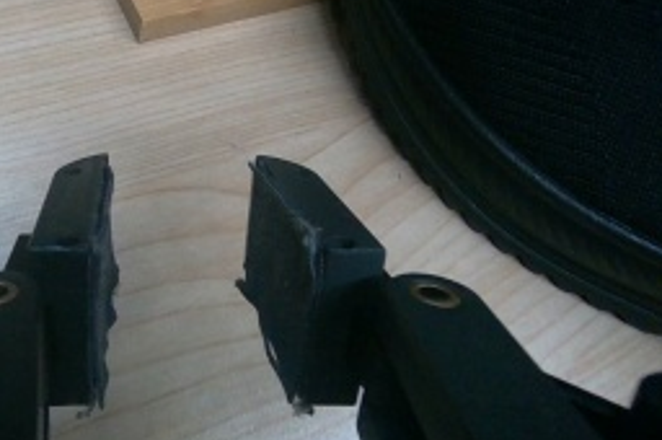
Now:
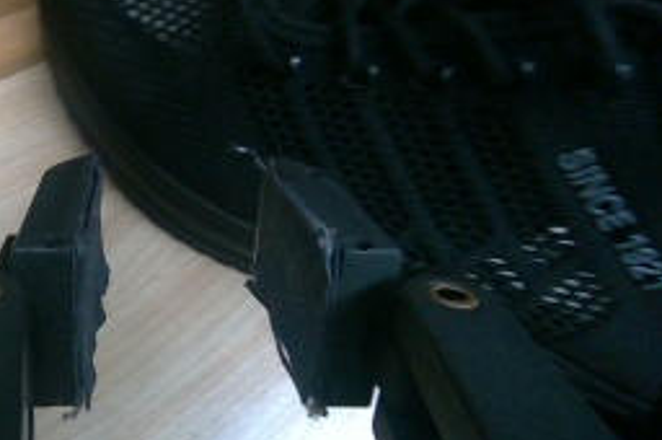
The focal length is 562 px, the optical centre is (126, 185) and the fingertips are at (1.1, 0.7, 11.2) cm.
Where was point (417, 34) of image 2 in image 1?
out of view
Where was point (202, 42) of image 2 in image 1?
out of view
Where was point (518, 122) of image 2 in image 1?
out of view
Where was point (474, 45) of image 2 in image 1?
out of view
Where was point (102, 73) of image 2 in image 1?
[443, 7]
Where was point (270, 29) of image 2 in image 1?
out of view
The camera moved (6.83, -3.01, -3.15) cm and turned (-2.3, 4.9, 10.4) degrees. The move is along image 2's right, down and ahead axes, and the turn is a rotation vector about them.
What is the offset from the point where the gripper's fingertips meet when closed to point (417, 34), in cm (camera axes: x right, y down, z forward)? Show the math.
Match in image 1: out of view, so can't triangulate
Depth by eye ~ 15.6 cm
Right of the camera = (x - centre x) * depth / focal length = (417 - 126) * 15.6 / 562 = 8.1 cm
Down from the camera = (y - centre y) * depth / focal length = (34 - 185) * 15.6 / 562 = -4.2 cm
Offset = (right, down, depth) - fingertips = (8.1, -4.2, 15.6) - (1.1, 0.7, 11.2) = (7.0, -4.9, 4.4) cm
Between the fingers? no
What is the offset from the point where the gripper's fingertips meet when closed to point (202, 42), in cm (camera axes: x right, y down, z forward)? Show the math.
Match in image 1: out of view, so can't triangulate
Depth by eye ~ 16.7 cm
Right of the camera = (x - centre x) * depth / focal length = (202 - 126) * 16.7 / 562 = 2.3 cm
Down from the camera = (y - centre y) * depth / focal length = (42 - 185) * 16.7 / 562 = -4.2 cm
Offset = (right, down, depth) - fingertips = (2.3, -4.2, 16.7) - (1.1, 0.7, 11.2) = (1.2, -4.9, 5.5) cm
Between the fingers? no
